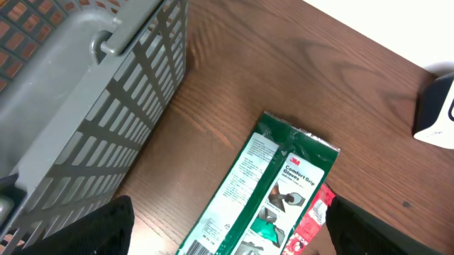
**Question:** Report the vector from the camera to the green package as three numbers in centimetres, with axes x right, y down, z forward.
**Answer:** (2.8, 14.7, 35.1)

